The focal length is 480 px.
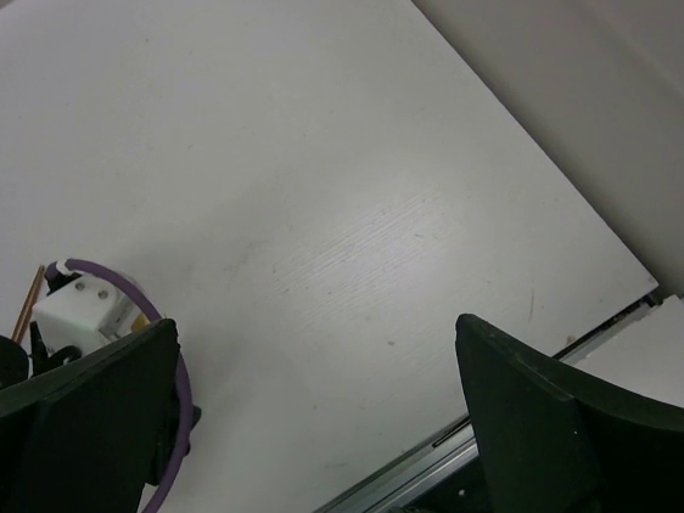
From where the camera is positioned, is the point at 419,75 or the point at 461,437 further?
the point at 419,75

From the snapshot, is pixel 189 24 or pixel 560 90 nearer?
pixel 560 90

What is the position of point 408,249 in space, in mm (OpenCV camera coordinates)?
(61, -6, 450)

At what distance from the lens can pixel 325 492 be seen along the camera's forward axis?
1.335 feet

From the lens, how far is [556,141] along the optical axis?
45.4 centimetres

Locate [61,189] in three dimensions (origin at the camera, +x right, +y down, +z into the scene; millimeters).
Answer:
(-304, -73, 513)

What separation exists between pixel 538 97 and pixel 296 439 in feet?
1.241

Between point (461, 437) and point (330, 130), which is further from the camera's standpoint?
point (330, 130)

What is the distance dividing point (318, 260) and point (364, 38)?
24.6cm

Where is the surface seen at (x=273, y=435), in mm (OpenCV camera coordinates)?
(-61, 160, 424)

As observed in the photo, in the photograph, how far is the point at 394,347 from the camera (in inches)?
16.92

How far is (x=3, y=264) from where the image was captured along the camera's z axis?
500mm

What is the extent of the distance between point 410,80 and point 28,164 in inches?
16.82

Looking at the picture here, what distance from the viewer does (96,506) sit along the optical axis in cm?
9.6

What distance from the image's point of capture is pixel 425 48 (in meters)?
0.500

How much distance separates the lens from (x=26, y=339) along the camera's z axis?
1.551ft

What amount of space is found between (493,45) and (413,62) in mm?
80

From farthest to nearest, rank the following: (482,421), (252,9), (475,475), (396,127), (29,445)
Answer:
(252,9) → (396,127) → (475,475) → (482,421) → (29,445)

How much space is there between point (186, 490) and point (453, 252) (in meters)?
0.323

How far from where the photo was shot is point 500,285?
1.417ft

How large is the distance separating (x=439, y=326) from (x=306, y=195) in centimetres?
18.0

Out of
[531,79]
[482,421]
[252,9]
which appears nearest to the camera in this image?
[482,421]

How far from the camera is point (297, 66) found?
0.514m
